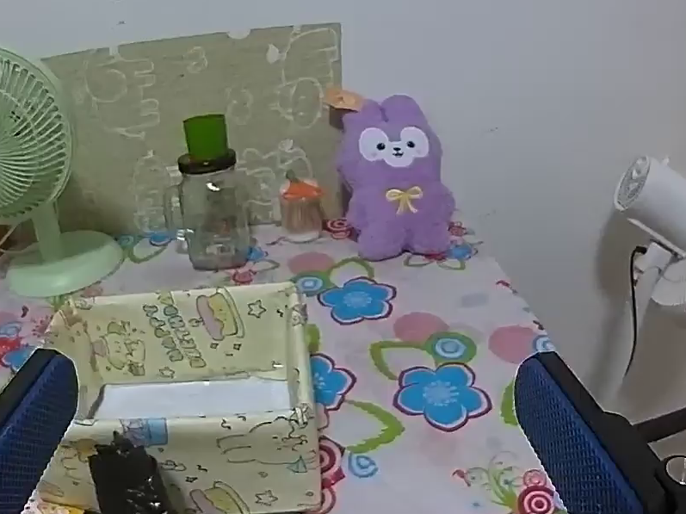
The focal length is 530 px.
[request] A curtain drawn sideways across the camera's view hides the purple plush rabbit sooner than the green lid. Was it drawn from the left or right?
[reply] right
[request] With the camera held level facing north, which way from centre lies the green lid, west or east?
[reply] west
